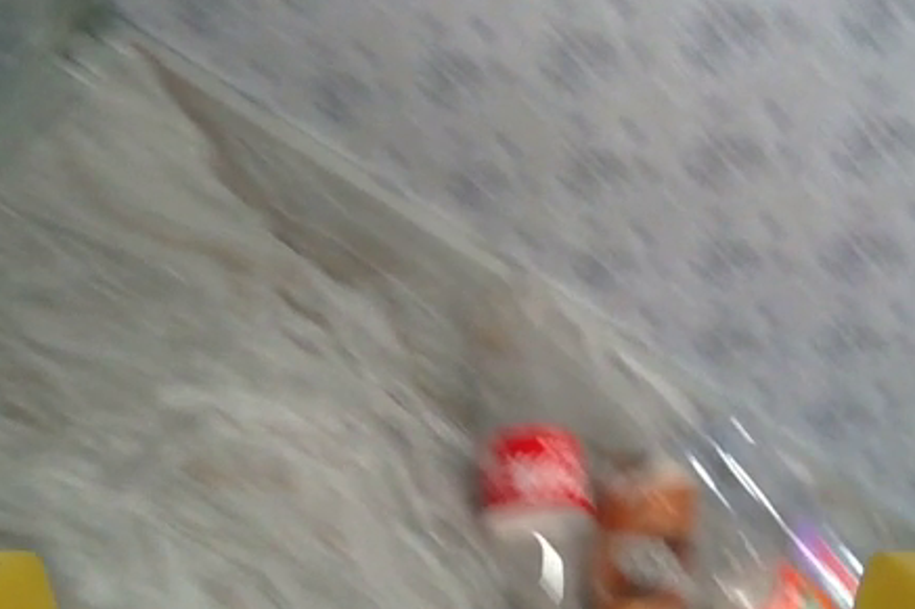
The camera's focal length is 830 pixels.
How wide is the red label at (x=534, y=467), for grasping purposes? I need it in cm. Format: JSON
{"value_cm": 6.0}

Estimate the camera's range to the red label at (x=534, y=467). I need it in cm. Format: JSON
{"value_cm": 46.8}

